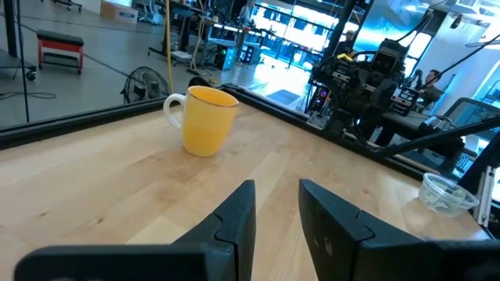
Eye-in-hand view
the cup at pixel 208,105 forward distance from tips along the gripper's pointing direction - 284 millimeters.
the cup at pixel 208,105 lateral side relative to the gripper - Left.
